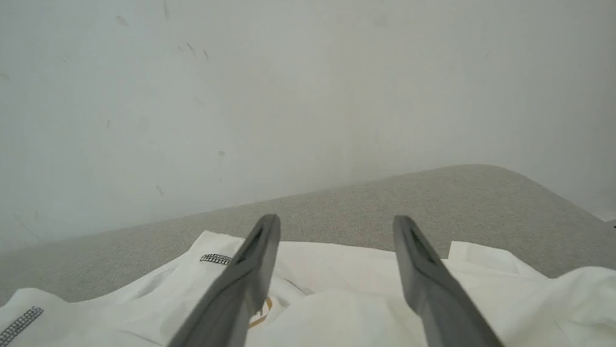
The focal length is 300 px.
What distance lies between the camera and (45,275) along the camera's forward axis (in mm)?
340

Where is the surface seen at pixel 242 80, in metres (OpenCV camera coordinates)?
(-0.099, -0.141, 0.475)

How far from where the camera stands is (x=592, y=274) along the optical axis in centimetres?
15.8

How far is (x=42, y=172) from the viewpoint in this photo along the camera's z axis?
0.528 metres

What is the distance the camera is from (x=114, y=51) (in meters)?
0.450

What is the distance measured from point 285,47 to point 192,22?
13.1 centimetres

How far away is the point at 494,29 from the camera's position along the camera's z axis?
451 millimetres

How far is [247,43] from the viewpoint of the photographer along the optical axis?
1.486ft

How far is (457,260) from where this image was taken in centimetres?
24.3

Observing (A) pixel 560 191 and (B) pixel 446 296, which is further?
(A) pixel 560 191

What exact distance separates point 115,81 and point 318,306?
1.524 feet

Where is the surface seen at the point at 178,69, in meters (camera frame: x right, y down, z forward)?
(-0.191, -0.152, 0.465)

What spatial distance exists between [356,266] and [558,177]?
0.590 m

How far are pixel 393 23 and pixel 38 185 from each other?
644 mm

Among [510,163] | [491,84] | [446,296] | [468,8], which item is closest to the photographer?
[446,296]

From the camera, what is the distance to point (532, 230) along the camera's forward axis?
27.3cm

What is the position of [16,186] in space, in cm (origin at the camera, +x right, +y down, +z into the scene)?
(-49.8, 2.2, 53.7)

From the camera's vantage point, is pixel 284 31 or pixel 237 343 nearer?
pixel 237 343

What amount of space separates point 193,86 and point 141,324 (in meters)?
0.352

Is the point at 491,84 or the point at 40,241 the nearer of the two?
the point at 491,84

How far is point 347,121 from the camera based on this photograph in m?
0.510

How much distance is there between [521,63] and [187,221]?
0.579 metres

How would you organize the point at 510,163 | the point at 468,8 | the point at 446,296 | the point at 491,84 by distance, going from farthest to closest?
the point at 510,163
the point at 491,84
the point at 468,8
the point at 446,296
